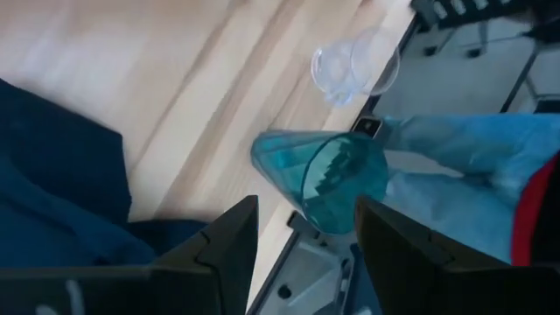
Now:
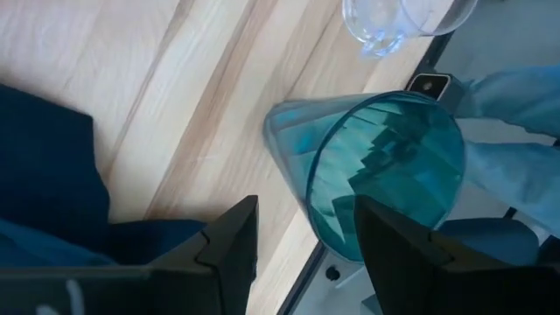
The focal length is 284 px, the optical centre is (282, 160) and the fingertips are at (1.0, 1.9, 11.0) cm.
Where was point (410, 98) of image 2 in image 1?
[356, 136]
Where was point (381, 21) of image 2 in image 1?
[337, 79]
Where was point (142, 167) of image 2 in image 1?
[157, 176]
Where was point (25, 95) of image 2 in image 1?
[75, 116]
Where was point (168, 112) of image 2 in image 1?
[181, 134]
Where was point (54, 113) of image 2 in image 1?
[94, 130]
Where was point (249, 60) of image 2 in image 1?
[244, 100]
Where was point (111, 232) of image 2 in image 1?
[130, 228]
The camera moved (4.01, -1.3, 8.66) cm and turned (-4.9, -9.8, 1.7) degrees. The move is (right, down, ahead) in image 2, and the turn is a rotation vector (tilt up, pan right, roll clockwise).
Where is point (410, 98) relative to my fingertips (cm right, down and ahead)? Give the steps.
Match in image 1: (356, 136)
Lens distortion: small
Without the rotation = (356, 136) rotated by (4.9, 9.8, -1.7) degrees = (411, 106)
Parallax in y = 106 − 98 = 8 px, too small to triangulate
Estimated depth ≈ 14.1 cm
Right of the camera = (x − centre x) × depth / focal length = (410 − 282) × 14.1 / 284 = 6.4 cm
Down from the camera = (y − centre y) × depth / focal length = (98 − 160) × 14.1 / 284 = -3.1 cm
From the fingertips = (right, down, depth) − fingertips = (6.4, -3.1, 14.1) − (1.0, 1.9, 11.0) = (5.4, -5.0, 3.1) cm
Would the fingertips close on that exact spot? no
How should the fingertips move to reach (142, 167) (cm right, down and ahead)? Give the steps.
Match in image 1: (157, 176)
Lens distortion: small
Without the rotation = (157, 176) rotated by (4.9, 9.8, -1.7) degrees = (212, 154)
Parallax in x = 212 − 142 = 70 px
Pixels from centre = 212 − 282 = -70 px
Depth = (focal length × move right − pixels from centre × move ahead) / parallax = (284 × 4.01 − (-70) × 8.66) / 70 = (1138.84 − (-606.2)) / 70 = 1745.04 / 70 = 24.9 cm
Right of the camera = (x − centre x) × depth / focal length = (142 − 282) × 24.9 / 284 = -12.3 cm
Down from the camera = (y − centre y) × depth / focal length = (167 − 160) × 24.9 / 284 = 0.6 cm
From the fingertips = (right, down, depth) − fingertips = (-12.3, 0.6, 24.9) − (1.0, 1.9, 11.0) = (-13.3, -1.3, 13.9) cm
Would the fingertips close on that exact spot? no
